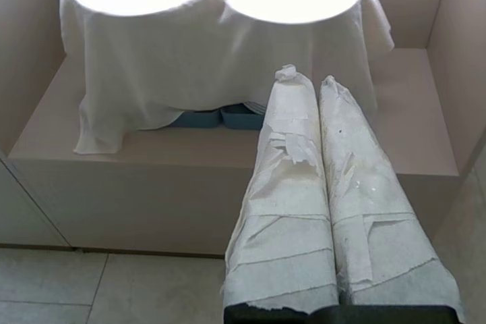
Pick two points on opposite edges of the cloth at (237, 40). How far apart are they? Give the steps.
Physical size: about 51.4 cm
Edges: (83, 59), (388, 23)
Size in pixels = sqrt((388 - 83)^2 + (59 - 23)^2) = 307 px
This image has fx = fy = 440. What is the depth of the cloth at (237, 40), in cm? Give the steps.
Distance from the camera = focal length * physical size / size in pixels = 440 * 51.4 / 307 = 73.7 cm
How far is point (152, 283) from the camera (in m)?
1.049
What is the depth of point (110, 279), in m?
1.054
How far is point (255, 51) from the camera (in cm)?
68.3
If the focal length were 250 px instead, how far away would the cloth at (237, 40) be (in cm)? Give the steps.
Distance from the camera = focal length * physical size / size in pixels = 250 * 51.4 / 307 = 41.9 cm
